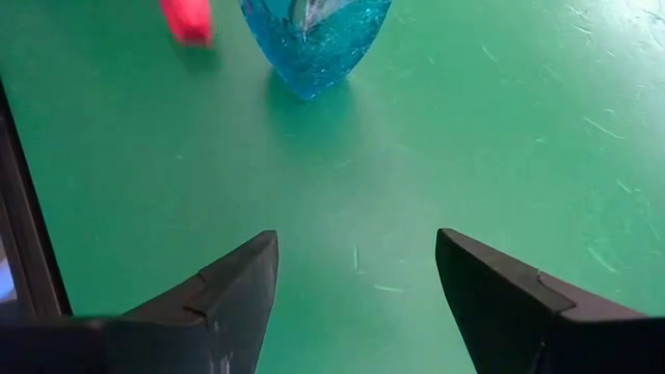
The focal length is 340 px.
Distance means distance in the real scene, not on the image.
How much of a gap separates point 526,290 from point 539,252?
19.8 centimetres

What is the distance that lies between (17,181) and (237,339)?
23.8 centimetres

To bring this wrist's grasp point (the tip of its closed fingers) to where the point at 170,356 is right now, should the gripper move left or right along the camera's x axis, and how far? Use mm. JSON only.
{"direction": "left", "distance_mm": 31}

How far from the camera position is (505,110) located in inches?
10.29

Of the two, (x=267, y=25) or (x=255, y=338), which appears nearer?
(x=255, y=338)

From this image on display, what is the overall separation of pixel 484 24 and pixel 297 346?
0.289 metres

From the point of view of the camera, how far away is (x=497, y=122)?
258 mm

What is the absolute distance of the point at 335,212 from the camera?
22.9 centimetres

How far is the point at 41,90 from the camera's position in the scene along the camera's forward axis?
0.771ft

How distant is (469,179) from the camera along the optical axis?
0.798 ft

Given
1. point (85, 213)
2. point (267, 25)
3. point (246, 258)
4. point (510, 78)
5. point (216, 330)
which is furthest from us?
point (510, 78)

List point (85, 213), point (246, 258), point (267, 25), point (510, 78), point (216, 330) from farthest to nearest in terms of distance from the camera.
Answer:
point (510, 78) > point (85, 213) > point (267, 25) > point (246, 258) > point (216, 330)

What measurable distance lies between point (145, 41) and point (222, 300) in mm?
261

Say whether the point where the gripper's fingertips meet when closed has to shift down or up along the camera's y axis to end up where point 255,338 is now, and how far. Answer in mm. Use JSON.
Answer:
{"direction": "down", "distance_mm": 19}

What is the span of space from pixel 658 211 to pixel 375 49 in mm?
246

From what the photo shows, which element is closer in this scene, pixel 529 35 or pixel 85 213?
pixel 85 213

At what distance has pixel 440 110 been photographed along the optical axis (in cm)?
25.6

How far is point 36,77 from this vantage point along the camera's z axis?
23.7 centimetres

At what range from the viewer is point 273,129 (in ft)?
0.792

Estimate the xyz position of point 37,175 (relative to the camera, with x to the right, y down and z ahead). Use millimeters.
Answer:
(-194, -7, 220)

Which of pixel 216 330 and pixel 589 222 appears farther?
pixel 589 222

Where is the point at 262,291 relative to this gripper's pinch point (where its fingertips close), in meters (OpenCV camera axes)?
(-0.028, 0.008, -0.024)

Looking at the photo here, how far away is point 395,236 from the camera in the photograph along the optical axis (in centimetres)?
22.8

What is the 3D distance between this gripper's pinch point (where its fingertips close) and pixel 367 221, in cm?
12.0

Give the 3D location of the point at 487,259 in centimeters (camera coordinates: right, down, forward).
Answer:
(3.8, 1.8, 8.2)

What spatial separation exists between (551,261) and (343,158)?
0.162m

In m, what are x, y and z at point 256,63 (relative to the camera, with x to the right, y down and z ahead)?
(-0.057, -0.092, 0.254)
